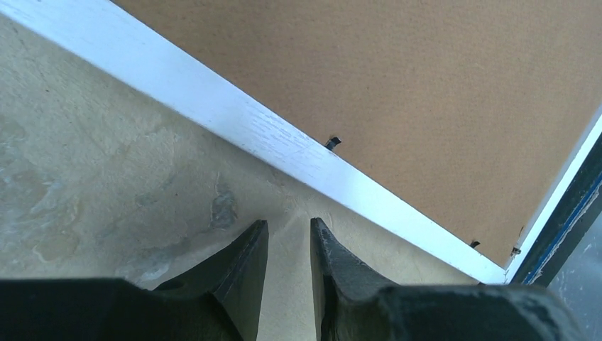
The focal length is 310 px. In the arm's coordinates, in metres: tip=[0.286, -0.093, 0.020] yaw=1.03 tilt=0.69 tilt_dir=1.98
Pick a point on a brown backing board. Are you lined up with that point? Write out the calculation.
Brown backing board: at (452, 85)
Where the gripper would land if lowered straight down: (281, 216)
Error right in the image ~ 0.102 m
Error up in the image ~ 0.065 m
Image right, in the arm's axes = (cos(yaw), sin(yaw)) = (cos(1.03), sin(1.03)) = (0.515, 0.857)
Image up, in the arm's axes = (-sin(yaw), cos(yaw)) = (-0.857, 0.515)
Move = error right * image right + error up * image up = 0.102 * (0.515, 0.857) + 0.065 * (-0.857, 0.515) = (-0.003, 0.121) m
Goal = tip + move = (0.286, -0.093) + (-0.003, 0.121) = (0.283, 0.028) m
Distance to move = sqrt((-0.003)**2 + 0.121**2) = 0.121 m
Lined up (within 0.02 m)? 0.121 >= 0.02, so no
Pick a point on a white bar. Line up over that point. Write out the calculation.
White bar: at (89, 25)
Where the gripper would land if lowered straight down: (281, 216)
Error right in the image ~ -0.069 m
Error up in the image ~ 0.083 m
Image right, in the arm's axes = (cos(yaw), sin(yaw)) = (cos(1.03), sin(1.03)) = (0.515, 0.857)
Image up, in the arm's axes = (-sin(yaw), cos(yaw)) = (-0.857, 0.515)
Move = error right * image right + error up * image up = -0.069 * (0.515, 0.857) + 0.083 * (-0.857, 0.515) = (-0.107, -0.016) m
Goal = tip + move = (0.286, -0.093) + (-0.107, -0.016) = (0.179, -0.109) m
Distance to move = sqrt((-0.107)**2 + (-0.016)**2) = 0.108 m
Already lined up (within 0.02 m)? 0.108 >= 0.02, so no
